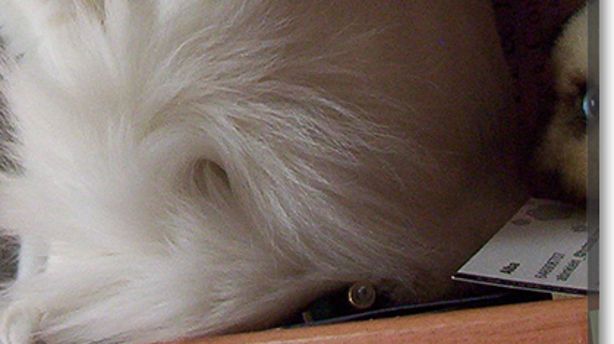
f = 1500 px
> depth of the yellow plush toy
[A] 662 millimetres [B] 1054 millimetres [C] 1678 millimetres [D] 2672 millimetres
[A]
